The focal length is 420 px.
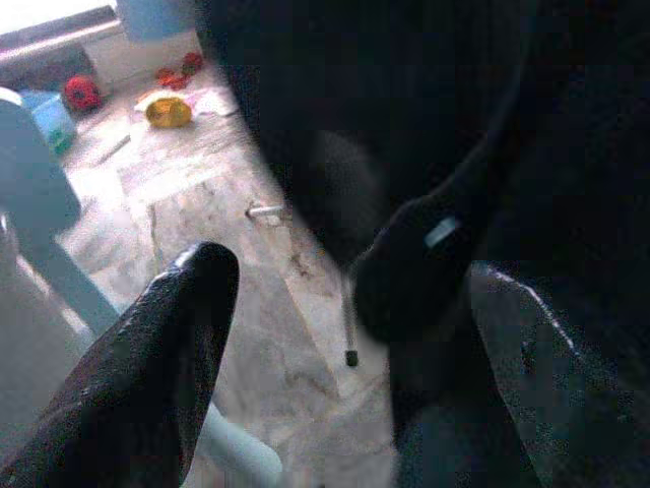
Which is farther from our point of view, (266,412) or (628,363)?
(266,412)

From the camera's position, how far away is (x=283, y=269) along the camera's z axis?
109.2 centimetres

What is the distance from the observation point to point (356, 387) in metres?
0.85

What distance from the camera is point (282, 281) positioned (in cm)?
106.7

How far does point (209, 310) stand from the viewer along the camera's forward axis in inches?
3.06

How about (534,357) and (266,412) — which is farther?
(266,412)

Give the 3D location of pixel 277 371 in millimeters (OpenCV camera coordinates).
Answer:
(-111, 278, 903)

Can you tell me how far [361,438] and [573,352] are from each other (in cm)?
81.4

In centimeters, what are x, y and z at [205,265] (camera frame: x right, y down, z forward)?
(-2.5, 0.4, 8.4)

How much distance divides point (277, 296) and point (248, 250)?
0.20 metres

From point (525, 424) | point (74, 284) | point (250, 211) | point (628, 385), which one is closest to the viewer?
point (628, 385)

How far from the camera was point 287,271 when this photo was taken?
108.4cm

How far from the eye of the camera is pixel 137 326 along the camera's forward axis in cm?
6.2

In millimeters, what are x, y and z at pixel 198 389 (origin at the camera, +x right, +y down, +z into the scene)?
(-22, 25, 70)

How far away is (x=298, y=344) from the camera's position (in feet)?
3.08

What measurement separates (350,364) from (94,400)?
87.3 centimetres

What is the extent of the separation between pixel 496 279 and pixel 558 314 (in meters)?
0.02

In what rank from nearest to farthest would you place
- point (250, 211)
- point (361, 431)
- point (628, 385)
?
point (628, 385), point (361, 431), point (250, 211)

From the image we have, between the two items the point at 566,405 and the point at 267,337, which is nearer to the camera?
the point at 566,405

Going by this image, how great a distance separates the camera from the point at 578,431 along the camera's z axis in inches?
2.40

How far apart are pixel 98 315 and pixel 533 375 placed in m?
0.69

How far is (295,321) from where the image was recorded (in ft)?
3.21

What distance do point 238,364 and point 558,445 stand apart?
92.7 centimetres
